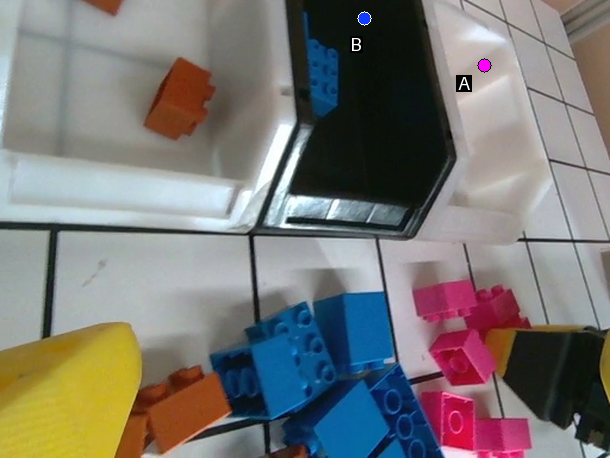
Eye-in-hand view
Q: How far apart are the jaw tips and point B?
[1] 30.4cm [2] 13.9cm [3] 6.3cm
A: 1
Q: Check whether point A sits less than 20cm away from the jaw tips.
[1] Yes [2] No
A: 2
